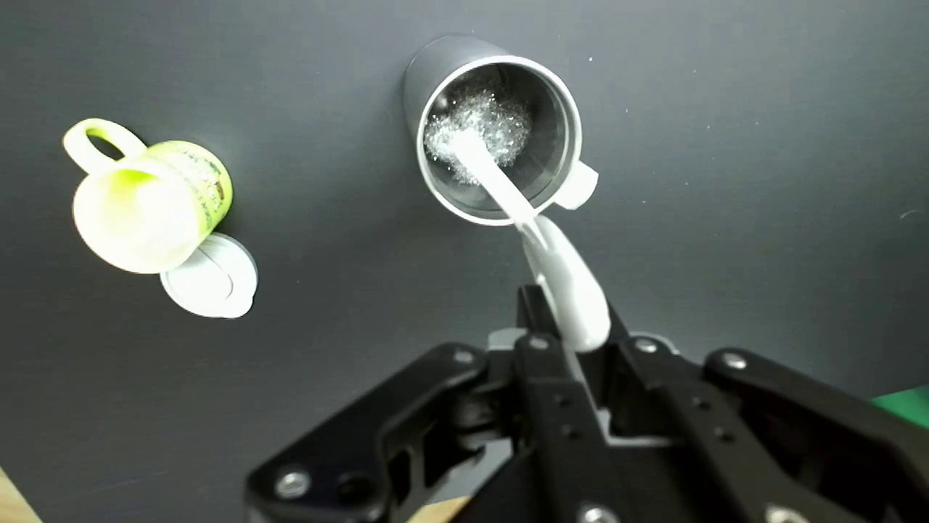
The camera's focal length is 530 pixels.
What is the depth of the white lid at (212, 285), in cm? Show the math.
Real size ≈ 8.6 cm
Opposite edges: (184, 308), (251, 255)
Apparent size = √((251 - 184)² + (308 - 255)²) = 85 px
Distance from the camera = focal length × real size / apparent size = 530 × 8.6 / 85 = 53.6 cm
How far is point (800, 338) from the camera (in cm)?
64.0
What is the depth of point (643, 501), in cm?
8.3
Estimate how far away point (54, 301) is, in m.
0.512
